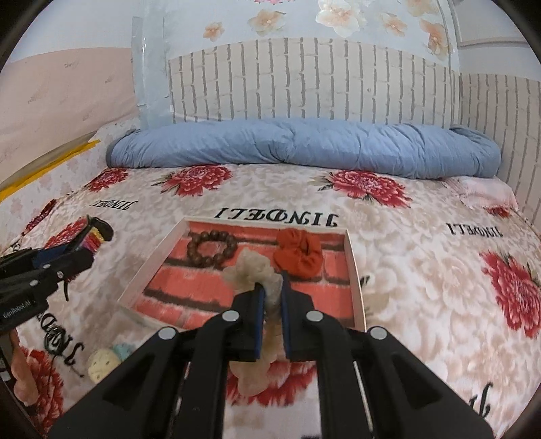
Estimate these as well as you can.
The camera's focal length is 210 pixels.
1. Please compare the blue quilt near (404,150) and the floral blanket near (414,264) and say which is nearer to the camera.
The floral blanket.
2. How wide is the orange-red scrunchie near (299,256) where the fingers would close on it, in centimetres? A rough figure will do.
7 cm.
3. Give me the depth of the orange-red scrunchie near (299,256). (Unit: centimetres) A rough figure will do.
31 cm.
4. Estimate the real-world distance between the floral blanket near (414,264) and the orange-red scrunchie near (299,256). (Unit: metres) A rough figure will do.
0.22 m.
